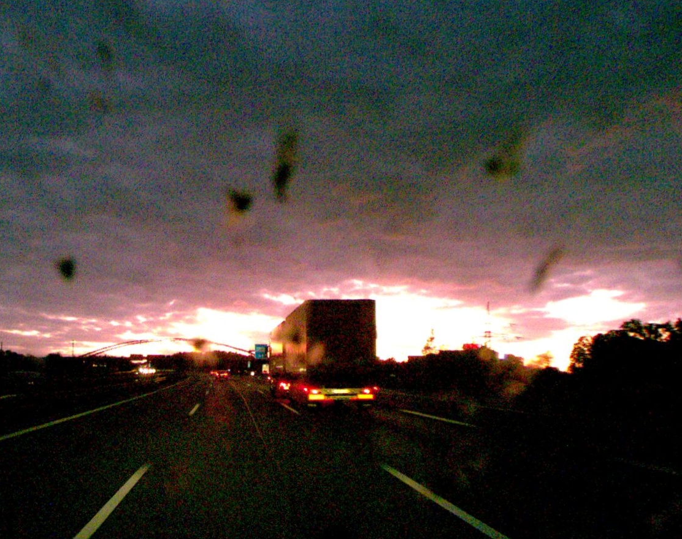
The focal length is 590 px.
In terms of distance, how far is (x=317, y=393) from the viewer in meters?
20.1

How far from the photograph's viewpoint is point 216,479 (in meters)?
7.61

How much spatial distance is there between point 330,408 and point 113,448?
1206 centimetres

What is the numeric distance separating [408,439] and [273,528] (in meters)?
7.47

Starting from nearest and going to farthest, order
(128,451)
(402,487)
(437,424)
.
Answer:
(402,487) → (128,451) → (437,424)

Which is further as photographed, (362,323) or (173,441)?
(362,323)

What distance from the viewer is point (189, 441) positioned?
1173cm

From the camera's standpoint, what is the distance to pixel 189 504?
6.09 metres

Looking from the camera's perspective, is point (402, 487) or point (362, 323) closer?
point (402, 487)

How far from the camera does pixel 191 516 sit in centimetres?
561

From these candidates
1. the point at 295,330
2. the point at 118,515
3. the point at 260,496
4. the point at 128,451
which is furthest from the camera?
the point at 295,330

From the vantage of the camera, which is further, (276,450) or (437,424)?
(437,424)

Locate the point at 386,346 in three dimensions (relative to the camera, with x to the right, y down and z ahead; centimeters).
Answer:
(153, 255, 2055)

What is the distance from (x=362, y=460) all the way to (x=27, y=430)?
9080 mm

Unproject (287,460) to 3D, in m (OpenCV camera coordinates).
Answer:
(-0.80, 3.00, 9.26)

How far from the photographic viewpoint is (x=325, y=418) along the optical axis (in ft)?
57.0

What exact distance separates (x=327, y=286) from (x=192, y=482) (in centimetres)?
1351

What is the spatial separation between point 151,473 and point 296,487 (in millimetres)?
2319

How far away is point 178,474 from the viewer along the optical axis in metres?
8.07

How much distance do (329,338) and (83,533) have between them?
15589 mm

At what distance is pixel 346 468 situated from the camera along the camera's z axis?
28.5ft

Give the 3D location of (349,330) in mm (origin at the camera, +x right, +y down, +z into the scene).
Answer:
(335, 2006, 20493)

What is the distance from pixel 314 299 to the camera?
2041 cm
